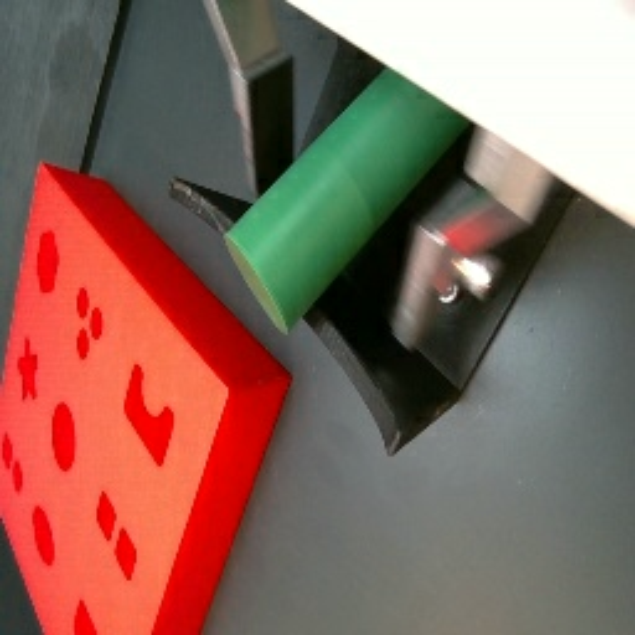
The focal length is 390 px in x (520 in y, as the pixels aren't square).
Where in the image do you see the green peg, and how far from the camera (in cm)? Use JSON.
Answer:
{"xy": [336, 207], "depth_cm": 12.2}

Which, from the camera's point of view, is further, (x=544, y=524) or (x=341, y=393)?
(x=341, y=393)

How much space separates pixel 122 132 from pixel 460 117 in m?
0.275

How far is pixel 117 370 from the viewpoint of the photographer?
0.750 ft

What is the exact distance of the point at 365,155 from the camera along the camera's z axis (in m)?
0.125

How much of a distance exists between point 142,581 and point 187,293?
125 millimetres

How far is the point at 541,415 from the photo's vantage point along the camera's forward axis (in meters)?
0.151

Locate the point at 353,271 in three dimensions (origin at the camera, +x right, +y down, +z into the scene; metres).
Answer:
(0.021, -0.018, 0.189)

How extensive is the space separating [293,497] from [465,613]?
9.4 centimetres

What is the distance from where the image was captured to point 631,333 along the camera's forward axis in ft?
0.446

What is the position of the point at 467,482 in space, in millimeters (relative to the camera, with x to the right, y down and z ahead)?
(68, 53, 167)

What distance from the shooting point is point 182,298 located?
0.226m

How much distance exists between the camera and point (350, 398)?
19.8cm

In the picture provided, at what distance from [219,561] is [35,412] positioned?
17.1 cm

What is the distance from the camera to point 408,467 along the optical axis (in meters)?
0.182

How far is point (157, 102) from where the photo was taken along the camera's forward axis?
286mm

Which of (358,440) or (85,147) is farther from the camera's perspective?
(85,147)

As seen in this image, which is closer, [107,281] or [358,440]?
[358,440]
